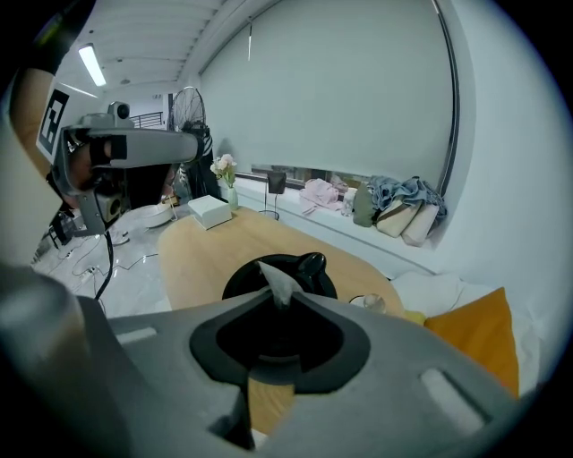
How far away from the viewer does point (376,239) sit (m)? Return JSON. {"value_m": 0.692}
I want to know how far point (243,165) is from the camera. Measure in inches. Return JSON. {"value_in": 66.1}
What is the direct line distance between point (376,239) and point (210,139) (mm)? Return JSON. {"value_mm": 2276}
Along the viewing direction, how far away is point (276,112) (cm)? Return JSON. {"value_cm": 105.7}
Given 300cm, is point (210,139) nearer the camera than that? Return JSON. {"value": true}
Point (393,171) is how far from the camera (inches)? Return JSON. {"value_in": 28.5}
